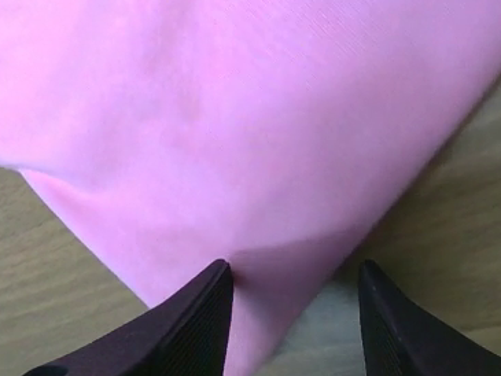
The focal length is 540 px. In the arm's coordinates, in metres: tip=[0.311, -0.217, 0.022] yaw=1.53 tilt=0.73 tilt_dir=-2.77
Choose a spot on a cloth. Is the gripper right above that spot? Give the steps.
Cloth: at (218, 62)
Spot straight below the gripper: (299, 262)
Error right in the picture ≈ -0.022 m
Error up in the picture ≈ 0.056 m
Picture right, in the arm's axes = (cos(yaw), sin(yaw)) = (cos(1.53), sin(1.53)) = (0.041, 0.999)
Picture up, in the arm's axes = (-sin(yaw), cos(yaw)) = (-0.999, 0.041)
Move = error right × picture right + error up × picture up = -0.022 × (0.041, 0.999) + 0.056 × (-0.999, 0.041) = (-0.057, -0.020) m
New position = tip + move = (0.311, -0.217) + (-0.057, -0.020) = (0.254, -0.237) m
Length of the move = √((-0.057)² + (-0.020)²) = 0.060 m
Lined up (within 0.02 m)? 0.060 ≥ 0.02, so no
